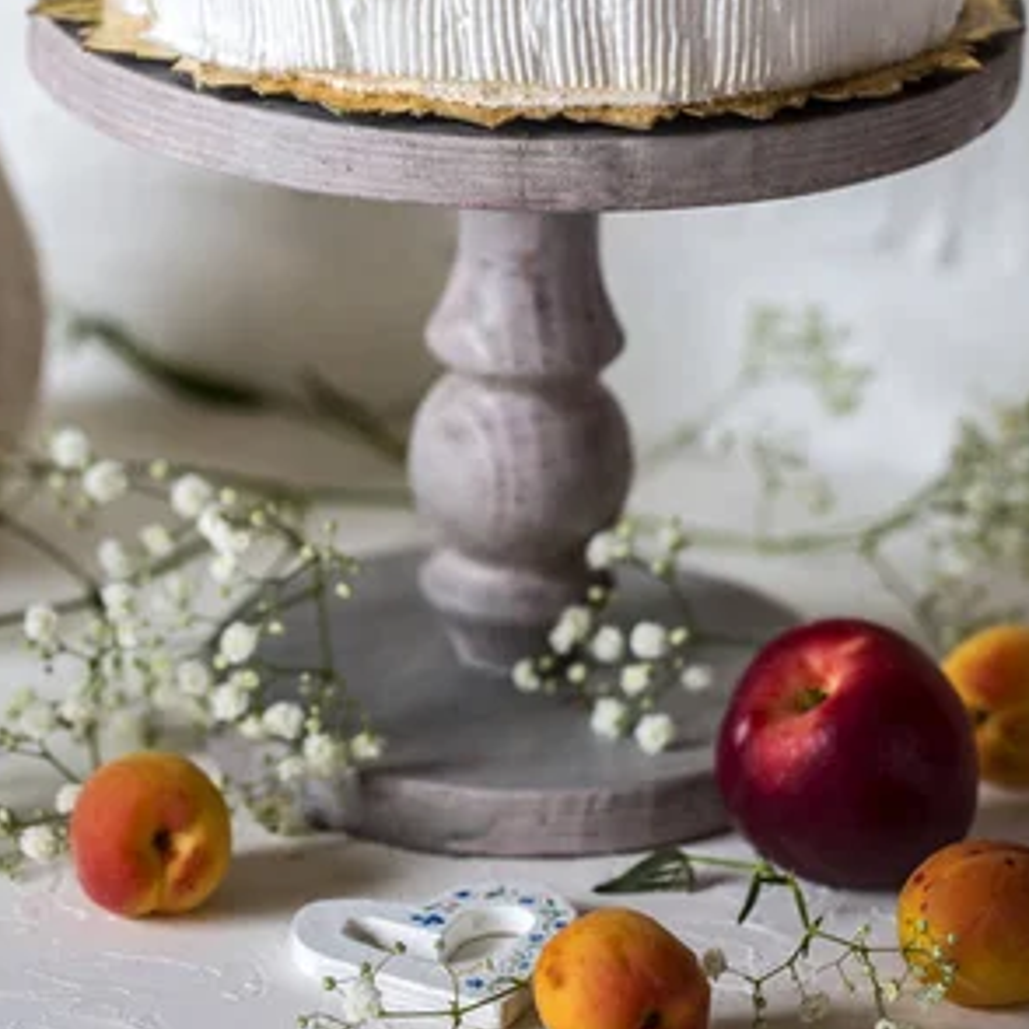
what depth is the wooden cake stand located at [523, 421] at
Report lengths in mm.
1211
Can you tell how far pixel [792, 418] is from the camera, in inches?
57.7
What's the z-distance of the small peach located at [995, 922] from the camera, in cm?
107.6
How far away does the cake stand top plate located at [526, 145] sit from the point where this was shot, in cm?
107.5
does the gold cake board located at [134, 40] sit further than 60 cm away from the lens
Yep
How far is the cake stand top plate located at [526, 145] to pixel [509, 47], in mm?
29
